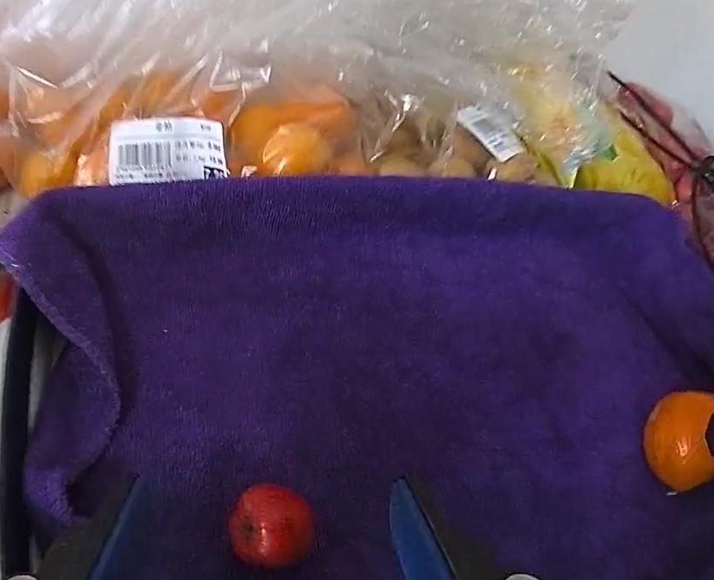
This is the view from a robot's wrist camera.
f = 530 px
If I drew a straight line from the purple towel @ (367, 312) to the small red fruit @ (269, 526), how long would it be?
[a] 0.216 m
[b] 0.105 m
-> [b] 0.105 m
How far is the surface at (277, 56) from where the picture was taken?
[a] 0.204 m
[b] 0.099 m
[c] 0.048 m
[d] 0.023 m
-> [a] 0.204 m
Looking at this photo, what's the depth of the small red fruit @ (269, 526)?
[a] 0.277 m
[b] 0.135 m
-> [b] 0.135 m
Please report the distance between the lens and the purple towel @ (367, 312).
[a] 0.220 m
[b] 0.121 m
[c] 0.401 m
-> [a] 0.220 m
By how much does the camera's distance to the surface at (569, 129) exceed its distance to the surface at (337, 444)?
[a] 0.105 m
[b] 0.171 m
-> [a] 0.105 m
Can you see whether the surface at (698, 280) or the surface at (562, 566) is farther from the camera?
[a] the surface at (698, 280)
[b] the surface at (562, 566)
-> [a] the surface at (698, 280)
